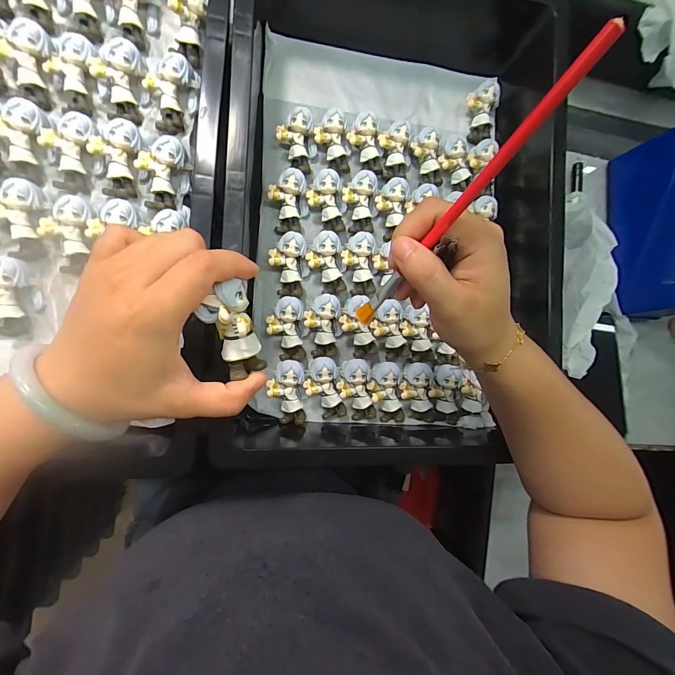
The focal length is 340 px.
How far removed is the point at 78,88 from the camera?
0.29 meters

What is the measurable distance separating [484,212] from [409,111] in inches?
5.58

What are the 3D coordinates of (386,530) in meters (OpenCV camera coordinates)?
(0.038, 0.150, 0.267)

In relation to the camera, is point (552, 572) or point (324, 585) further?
point (552, 572)

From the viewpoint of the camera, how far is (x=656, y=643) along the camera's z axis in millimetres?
193

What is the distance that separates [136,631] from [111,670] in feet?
0.05

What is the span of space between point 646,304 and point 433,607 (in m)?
0.41

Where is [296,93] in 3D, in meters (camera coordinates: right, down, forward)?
(-0.043, -0.259, 0.365)

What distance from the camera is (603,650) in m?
0.20

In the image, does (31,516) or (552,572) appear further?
(31,516)

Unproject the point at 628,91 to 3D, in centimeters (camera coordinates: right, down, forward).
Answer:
(35.6, -30.1, 42.2)

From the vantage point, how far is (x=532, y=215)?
373 mm

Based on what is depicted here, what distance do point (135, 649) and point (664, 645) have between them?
28.1 centimetres

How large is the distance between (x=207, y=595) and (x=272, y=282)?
0.841ft

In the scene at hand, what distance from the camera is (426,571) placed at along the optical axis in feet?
0.79

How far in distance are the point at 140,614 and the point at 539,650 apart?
22.8 cm

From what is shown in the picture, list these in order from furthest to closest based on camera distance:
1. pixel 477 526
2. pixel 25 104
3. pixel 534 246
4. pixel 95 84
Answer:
1. pixel 477 526
2. pixel 534 246
3. pixel 95 84
4. pixel 25 104

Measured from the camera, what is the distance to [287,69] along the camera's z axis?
14.34 inches

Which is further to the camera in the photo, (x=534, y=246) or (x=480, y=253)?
(x=534, y=246)

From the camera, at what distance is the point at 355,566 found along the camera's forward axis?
22.6 cm

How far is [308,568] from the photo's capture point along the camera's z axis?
0.706 feet

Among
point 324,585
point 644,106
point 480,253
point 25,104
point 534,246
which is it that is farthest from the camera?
point 644,106

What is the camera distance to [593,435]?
0.25 metres
